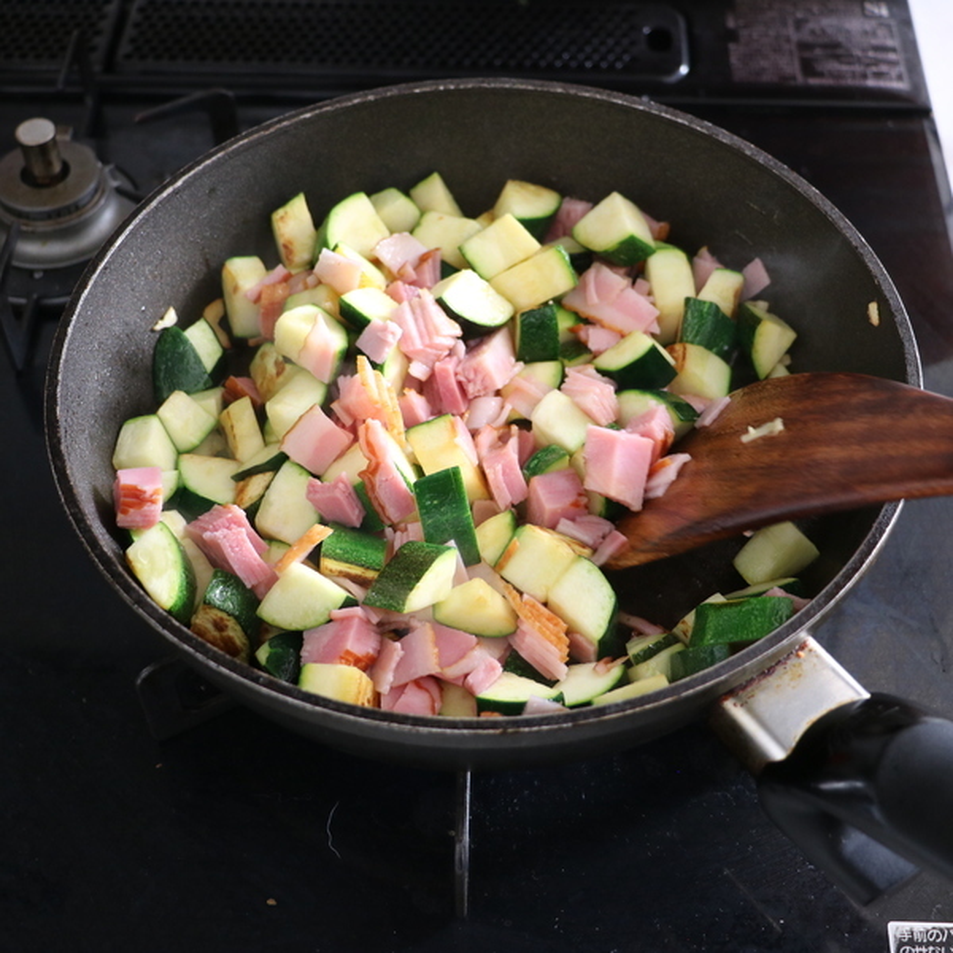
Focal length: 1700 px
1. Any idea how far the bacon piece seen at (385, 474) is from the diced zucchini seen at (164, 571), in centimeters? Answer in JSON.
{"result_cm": 7.1}
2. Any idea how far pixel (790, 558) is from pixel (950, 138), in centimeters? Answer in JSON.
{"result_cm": 24.0}
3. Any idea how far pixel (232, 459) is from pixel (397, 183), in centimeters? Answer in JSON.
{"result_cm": 12.0}
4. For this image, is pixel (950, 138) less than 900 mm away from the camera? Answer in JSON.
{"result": true}
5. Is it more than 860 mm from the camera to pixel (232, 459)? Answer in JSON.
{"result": false}
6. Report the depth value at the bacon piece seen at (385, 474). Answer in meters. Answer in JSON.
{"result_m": 0.507}
